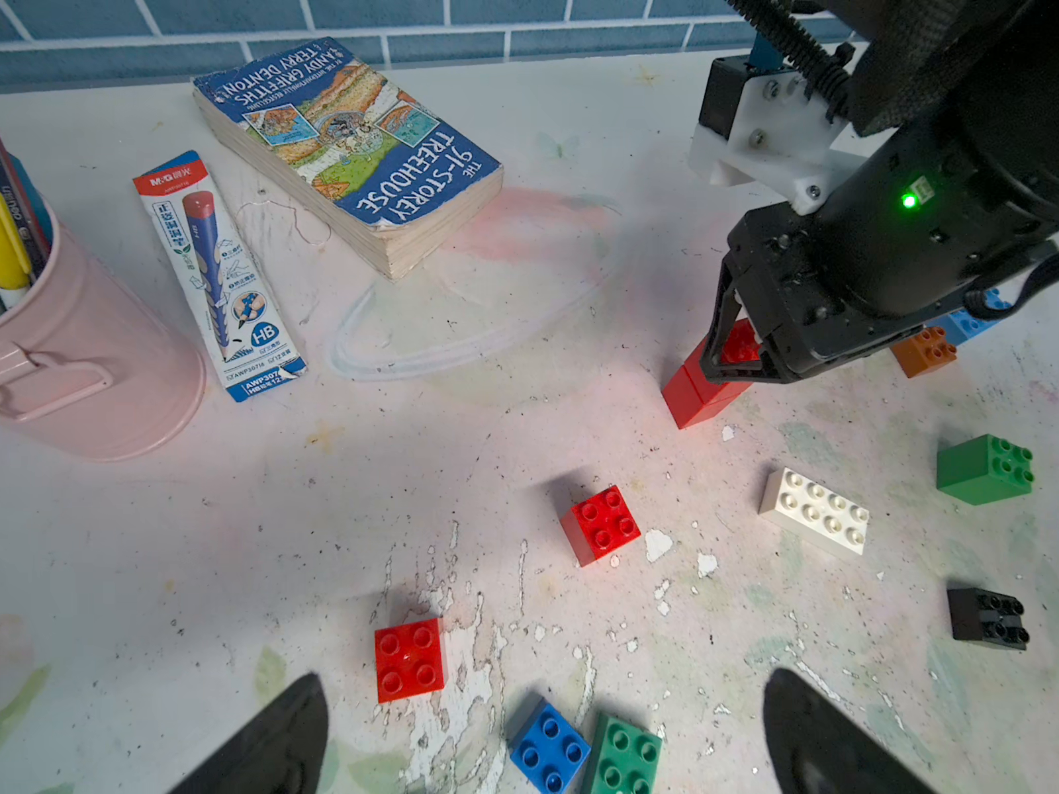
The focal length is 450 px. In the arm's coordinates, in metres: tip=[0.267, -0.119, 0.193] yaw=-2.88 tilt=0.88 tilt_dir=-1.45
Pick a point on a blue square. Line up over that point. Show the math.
Blue square: pixel (548, 748)
Going straight down, the gripper lands at: (496, 644)
Error right in the image ≈ 0.028 m
Error up in the image ≈ -0.046 m
Image right, in the arm's axes = (cos(yaw), sin(yaw)) = (cos(-2.88), sin(-2.88)) = (-0.966, -0.259)
Image up, in the arm's axes = (-sin(yaw), cos(yaw)) = (0.259, -0.966)
Move = error right × image right + error up × image up = 0.028 × (-0.966, -0.259) + (-0.046) × (0.259, -0.966) = (-0.039, 0.037) m
Goal = tip + move = (0.267, -0.119) + (-0.039, 0.037) = (0.228, -0.082) m
Distance to move = √((-0.039)² + 0.037²) = 0.054 m
Lined up to begin with (within 0.02 m)? 0.054 ≥ 0.02, so no
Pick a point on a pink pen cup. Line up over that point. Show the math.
Pink pen cup: pixel (76, 370)
Going straight down, the gripper lands at: (496, 644)
Error right in the image ≈ -0.201 m
Error up in the image ≈ 0.113 m
Image right, in the arm's axes = (cos(yaw), sin(yaw)) = (cos(-2.88), sin(-2.88)) = (-0.966, -0.259)
Image up, in the arm's axes = (-sin(yaw), cos(yaw)) = (0.259, -0.966)
Move = error right × image right + error up × image up = -0.201 × (-0.966, -0.259) + 0.113 × (0.259, -0.966) = (0.223, -0.057) m
Goal = tip + move = (0.267, -0.119) + (0.223, -0.057) = (0.490, -0.176) m
Distance to move = √(0.223² + (-0.057)²) = 0.230 m
Lined up to begin with (within 0.02 m)? 0.230 ≥ 0.02, so no
